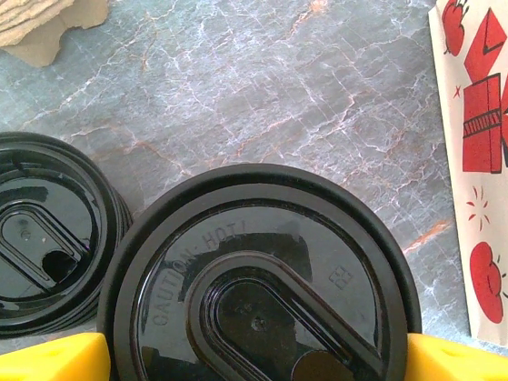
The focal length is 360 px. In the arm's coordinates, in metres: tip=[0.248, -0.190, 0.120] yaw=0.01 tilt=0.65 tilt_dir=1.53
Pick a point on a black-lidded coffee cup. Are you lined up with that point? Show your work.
Black-lidded coffee cup: pixel (260, 305)
Where the gripper would land, going straight down: (250, 351)
Gap right in the picture ≈ 0.002 m
Gap up in the picture ≈ 0.012 m
Picture right, in the arm's axes = (cos(yaw), sin(yaw)) = (cos(0.01), sin(0.01)) = (1.000, 0.010)
Picture up, in the arm's axes = (-sin(yaw), cos(yaw)) = (-0.010, 1.000)
Move = gap right * picture right + gap up * picture up = 0.002 * (1.000, 0.010) + 0.012 * (-0.010, 1.000) = (0.002, 0.012) m
New position = tip + move = (0.248, -0.190) + (0.002, 0.012) = (0.250, -0.178) m
Length of the move = sqrt(0.002^2 + 0.012^2) = 0.012 m
Lined up (within 0.02 m)? 0.012 < 0.02, so yes
